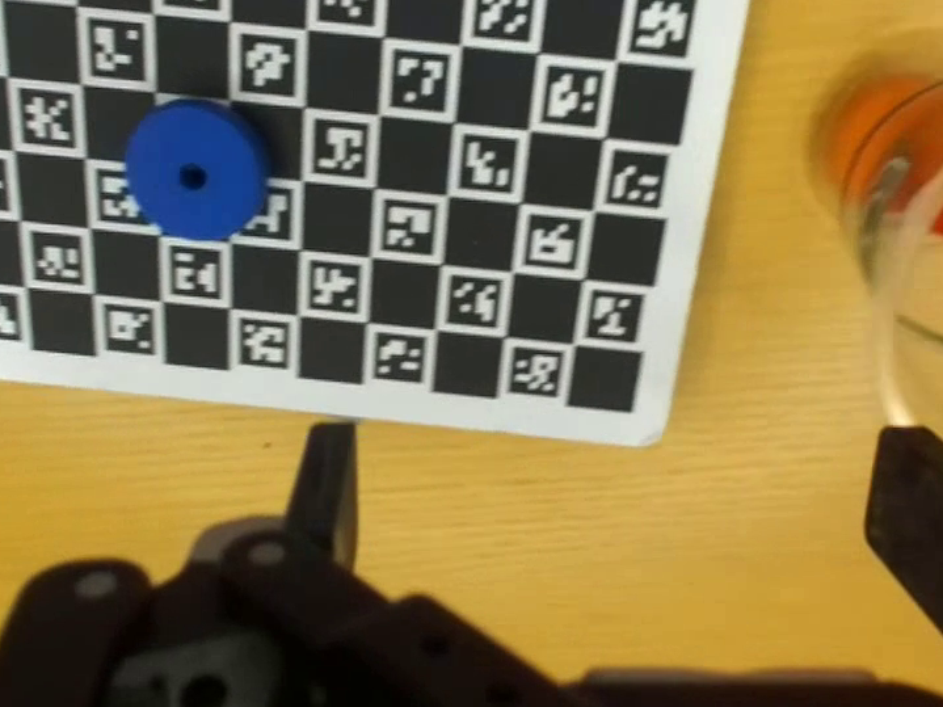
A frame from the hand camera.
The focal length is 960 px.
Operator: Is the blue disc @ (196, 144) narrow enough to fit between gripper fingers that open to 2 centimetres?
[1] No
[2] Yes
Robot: 1
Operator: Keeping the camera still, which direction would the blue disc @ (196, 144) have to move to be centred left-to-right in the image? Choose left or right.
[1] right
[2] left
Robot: 1
